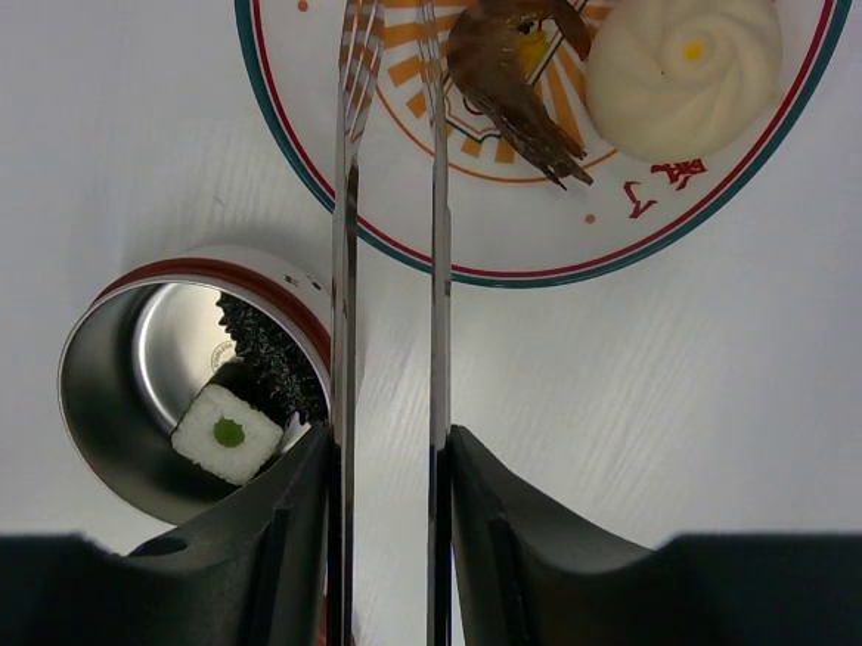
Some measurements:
Prompt: Relative to my gripper, is the shrimp at pixel 486,73 on the left or the right?
[A] right [B] left
Response: A

Prompt: to reach the patterned plate at pixel 523,232 do the jaws go right?
[A] Yes [B] No
Response: A

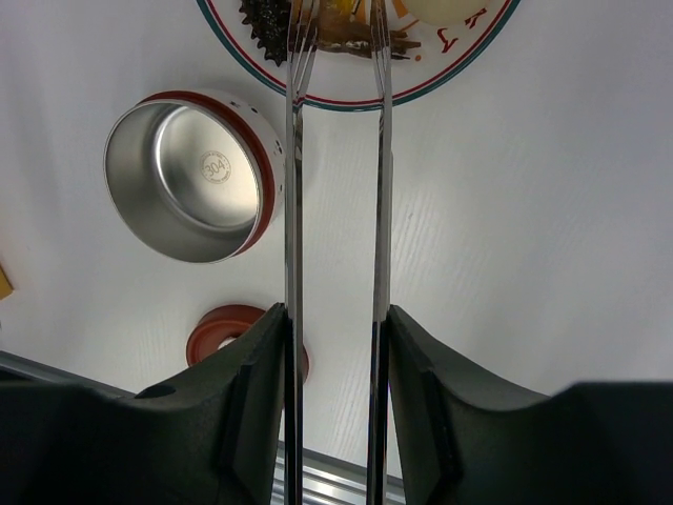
Prompt: Relative to my gripper, is the pale round bun at pixel 433,15 on the left or the right?
[A] left [B] right
Response: B

Prompt: to reach the plate at pixel 449,47 do the jaws go right?
[A] No [B] Yes
Response: B

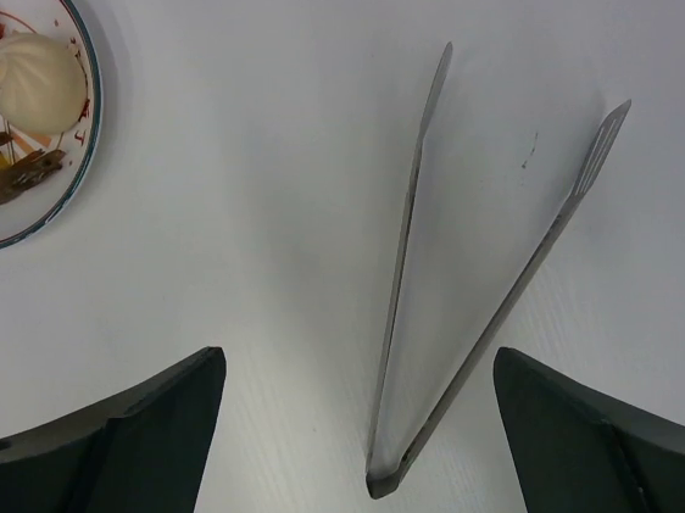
Prompt: Relative to my gripper, is the pale round bun at pixel 34,78 on the left or the right?
[A] left [B] right
Response: A

Prompt: to reach the plate at pixel 7,224 do the jaws go right?
[A] No [B] Yes
Response: A

